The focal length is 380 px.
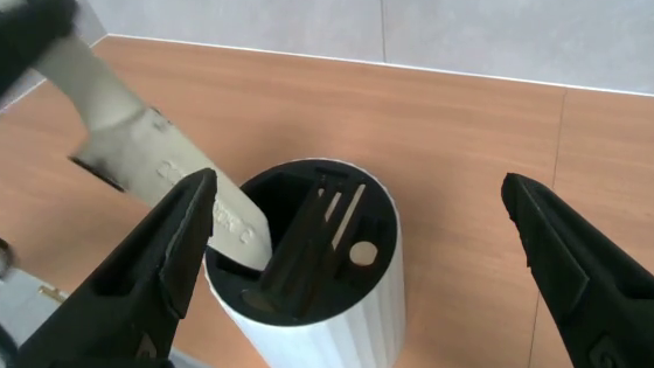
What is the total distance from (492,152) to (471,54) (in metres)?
0.202

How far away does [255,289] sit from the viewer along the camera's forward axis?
274mm

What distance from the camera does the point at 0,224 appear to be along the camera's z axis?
68.3 centimetres

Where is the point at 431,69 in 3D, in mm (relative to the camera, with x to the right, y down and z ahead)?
(205, -223, 748)

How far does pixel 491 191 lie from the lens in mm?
556

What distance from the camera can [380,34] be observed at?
735 millimetres

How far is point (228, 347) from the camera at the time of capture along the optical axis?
0.456 m

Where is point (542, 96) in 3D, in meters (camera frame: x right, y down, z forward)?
(0.370, -0.150, 0.649)

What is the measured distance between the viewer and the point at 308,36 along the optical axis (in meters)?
0.805

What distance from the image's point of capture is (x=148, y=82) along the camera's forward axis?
3.011 feet

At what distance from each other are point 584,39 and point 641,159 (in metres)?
0.206

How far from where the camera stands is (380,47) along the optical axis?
0.756m

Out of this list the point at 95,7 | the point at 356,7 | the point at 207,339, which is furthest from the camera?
the point at 95,7

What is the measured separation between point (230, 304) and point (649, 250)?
0.509 meters

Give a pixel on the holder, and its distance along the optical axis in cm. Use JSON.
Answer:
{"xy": [312, 298], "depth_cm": 26.6}

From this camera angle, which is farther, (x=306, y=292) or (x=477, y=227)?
(x=477, y=227)

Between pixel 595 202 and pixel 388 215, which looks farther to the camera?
pixel 595 202

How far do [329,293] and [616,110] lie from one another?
62.0cm

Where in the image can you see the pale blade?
(160, 158)
